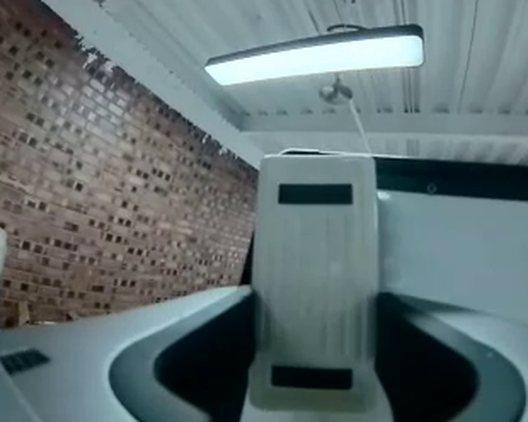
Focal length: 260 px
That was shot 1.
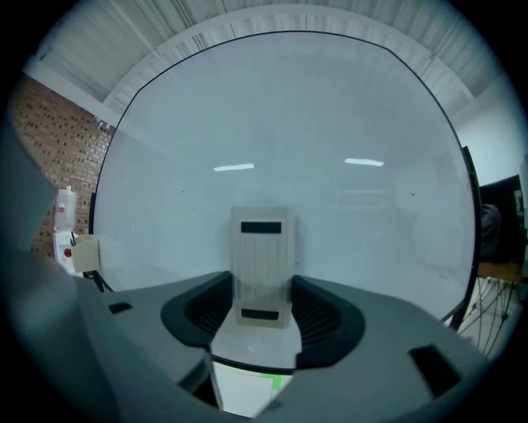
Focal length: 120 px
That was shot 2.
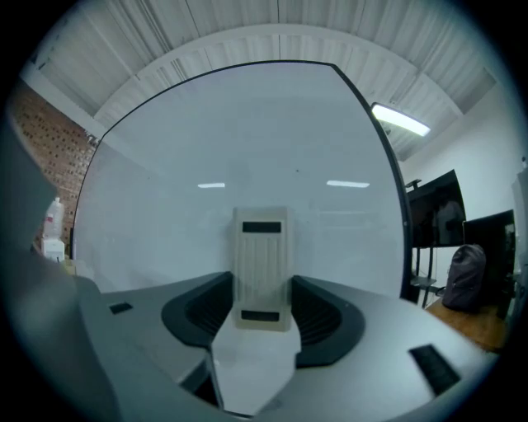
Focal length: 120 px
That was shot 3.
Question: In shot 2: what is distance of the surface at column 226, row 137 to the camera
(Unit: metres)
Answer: 0.15

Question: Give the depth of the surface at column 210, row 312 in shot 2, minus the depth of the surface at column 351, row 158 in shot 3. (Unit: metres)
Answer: -0.08

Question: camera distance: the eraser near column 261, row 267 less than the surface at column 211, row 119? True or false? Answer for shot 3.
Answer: true

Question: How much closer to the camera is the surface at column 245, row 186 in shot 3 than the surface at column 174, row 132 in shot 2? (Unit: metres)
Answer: 0.03

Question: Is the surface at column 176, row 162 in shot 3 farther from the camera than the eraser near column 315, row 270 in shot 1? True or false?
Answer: true

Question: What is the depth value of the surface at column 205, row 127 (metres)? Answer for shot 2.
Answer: 0.17

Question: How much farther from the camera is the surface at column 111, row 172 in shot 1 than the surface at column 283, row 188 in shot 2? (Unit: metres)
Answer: 1.54

